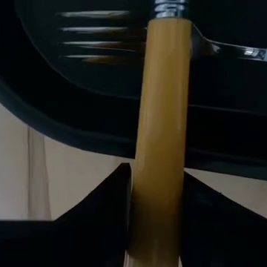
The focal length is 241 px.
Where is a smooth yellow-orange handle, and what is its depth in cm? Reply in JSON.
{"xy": [160, 133], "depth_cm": 8.4}
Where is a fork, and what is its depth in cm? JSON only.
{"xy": [95, 44], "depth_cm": 11.3}
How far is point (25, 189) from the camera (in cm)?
16.6
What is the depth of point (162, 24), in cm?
8.8
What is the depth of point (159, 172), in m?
0.083
